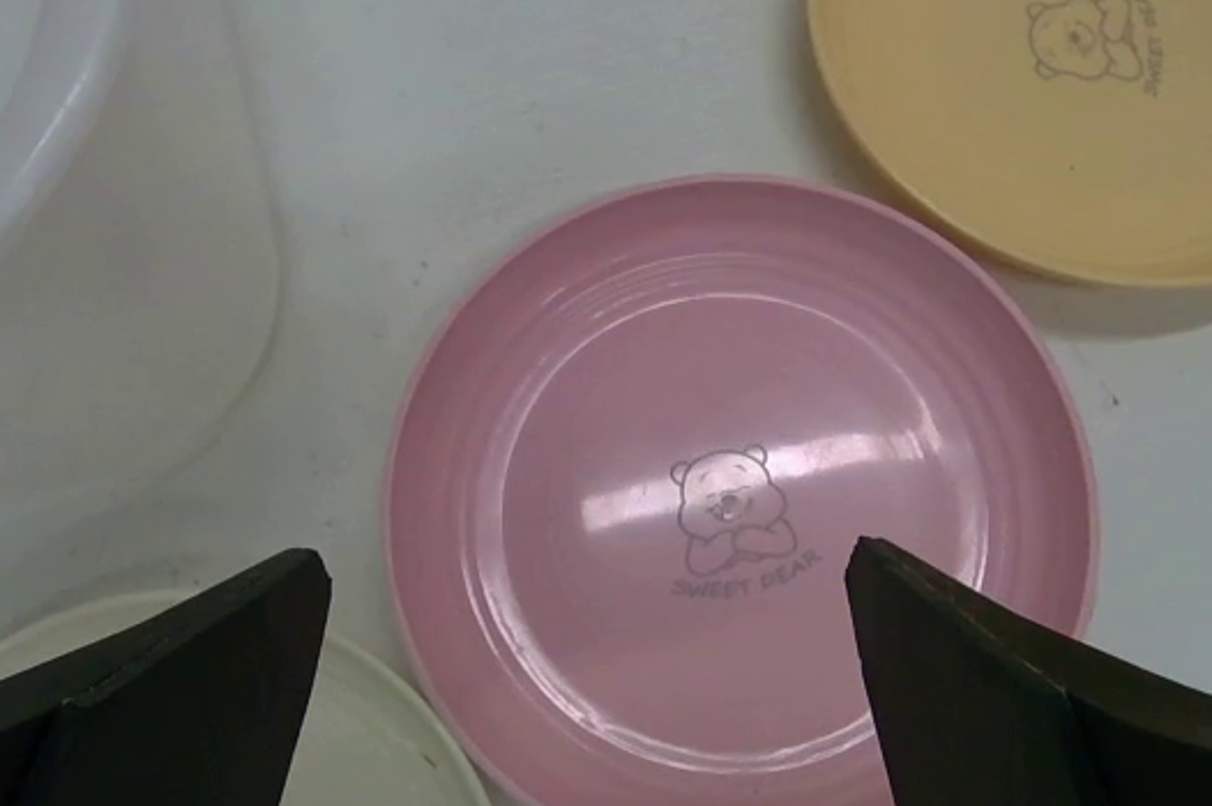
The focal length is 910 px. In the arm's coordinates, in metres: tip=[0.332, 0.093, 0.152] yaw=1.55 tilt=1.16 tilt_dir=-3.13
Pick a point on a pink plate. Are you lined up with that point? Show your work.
Pink plate: at (740, 510)
Going straight down, the gripper lands at: (630, 629)
Offset right in the picture ≈ 0.033 m
Offset up in the picture ≈ 0.036 m
Picture right, in the arm's axes = (cos(yaw), sin(yaw)) = (cos(1.55), sin(1.55)) = (0.021, 1.000)
Picture up, in the arm's axes = (-sin(yaw), cos(yaw)) = (-1.000, 0.021)
Move = offset right × picture right + offset up × picture up = 0.033 × (0.021, 1.000) + 0.036 × (-1.000, 0.021) = (-0.035, 0.034) m
Target = tip + move = (0.332, 0.093) + (-0.035, 0.034) = (0.297, 0.127) m
Length of the move = √((-0.035)² + 0.034²) = 0.049 m
Lined up (within 0.02 m)? 0.049 ≥ 0.02, so no
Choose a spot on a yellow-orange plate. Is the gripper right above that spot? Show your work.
Yellow-orange plate: at (1074, 72)
Going straight down, the gripper lands at: (630, 629)
Offset right in the picture ≈ 0.152 m
Offset up in the picture ≈ 0.182 m
Picture right, in the arm's axes = (cos(yaw), sin(yaw)) = (cos(1.55), sin(1.55)) = (0.021, 1.000)
Picture up, in the arm's axes = (-sin(yaw), cos(yaw)) = (-1.000, 0.021)
Move = offset right × picture right + offset up × picture up = 0.152 × (0.021, 1.000) + 0.182 × (-1.000, 0.021) = (-0.179, 0.156) m
Target = tip + move = (0.332, 0.093) + (-0.179, 0.156) = (0.153, 0.249) m
Length of the move = √((-0.179)² + 0.156²) = 0.237 m
Lined up (within 0.02 m)? 0.237 ≥ 0.02, so no
